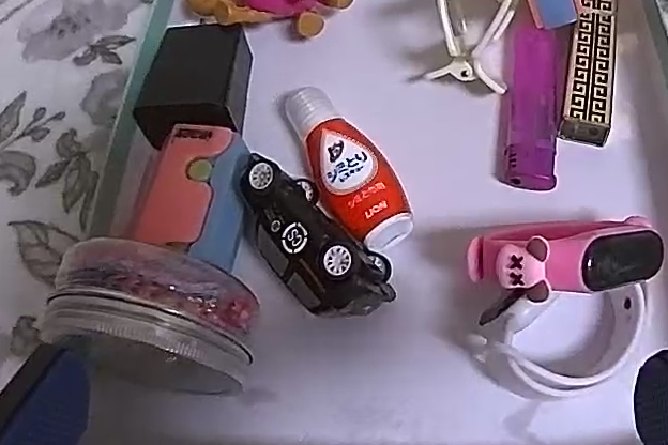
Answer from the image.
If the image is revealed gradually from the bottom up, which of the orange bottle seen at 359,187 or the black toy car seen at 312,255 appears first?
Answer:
the black toy car
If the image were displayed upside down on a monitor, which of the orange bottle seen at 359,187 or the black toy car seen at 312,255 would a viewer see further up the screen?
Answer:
the black toy car
